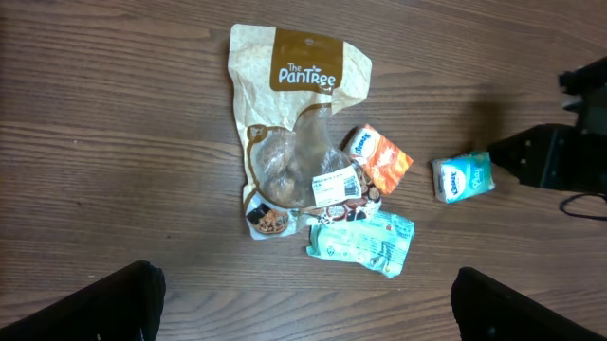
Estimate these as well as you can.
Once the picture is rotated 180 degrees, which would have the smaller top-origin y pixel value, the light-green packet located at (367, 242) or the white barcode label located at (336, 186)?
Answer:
the light-green packet
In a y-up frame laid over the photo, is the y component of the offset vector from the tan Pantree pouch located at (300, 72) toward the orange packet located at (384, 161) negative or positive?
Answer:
negative
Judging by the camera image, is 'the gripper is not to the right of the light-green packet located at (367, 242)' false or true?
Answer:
true
